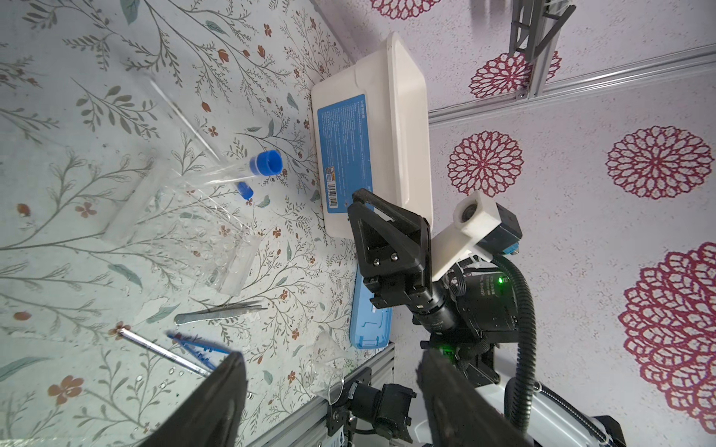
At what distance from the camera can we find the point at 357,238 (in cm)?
26.0

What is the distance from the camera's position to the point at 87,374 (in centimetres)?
20.8

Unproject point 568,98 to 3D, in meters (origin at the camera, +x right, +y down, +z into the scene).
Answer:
(0.657, -0.325, 0.708)

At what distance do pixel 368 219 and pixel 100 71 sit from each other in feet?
0.88

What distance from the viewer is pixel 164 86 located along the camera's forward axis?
10.34 inches

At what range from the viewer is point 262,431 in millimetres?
367

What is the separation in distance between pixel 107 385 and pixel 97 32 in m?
0.29

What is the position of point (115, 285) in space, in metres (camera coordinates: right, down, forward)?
(-0.199, 0.054, 0.225)

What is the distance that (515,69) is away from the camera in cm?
67.4

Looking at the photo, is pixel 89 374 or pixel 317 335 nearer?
pixel 89 374

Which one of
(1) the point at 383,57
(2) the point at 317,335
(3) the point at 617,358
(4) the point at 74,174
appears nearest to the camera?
(4) the point at 74,174

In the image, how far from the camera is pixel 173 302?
0.27m

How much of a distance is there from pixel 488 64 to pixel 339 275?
651mm

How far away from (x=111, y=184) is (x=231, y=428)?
239mm

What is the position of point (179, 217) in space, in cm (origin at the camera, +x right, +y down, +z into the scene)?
(-17.0, -0.4, 27.3)

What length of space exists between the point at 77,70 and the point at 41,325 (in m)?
0.19

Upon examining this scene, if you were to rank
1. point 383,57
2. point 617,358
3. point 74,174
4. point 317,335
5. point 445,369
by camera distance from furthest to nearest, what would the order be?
point 617,358, point 317,335, point 383,57, point 74,174, point 445,369

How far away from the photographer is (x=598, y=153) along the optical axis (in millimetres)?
663

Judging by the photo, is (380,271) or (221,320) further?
(221,320)

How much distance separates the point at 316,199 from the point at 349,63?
361 millimetres

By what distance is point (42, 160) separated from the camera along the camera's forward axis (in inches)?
7.44

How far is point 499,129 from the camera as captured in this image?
2.591ft

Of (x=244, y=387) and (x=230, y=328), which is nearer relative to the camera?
(x=244, y=387)
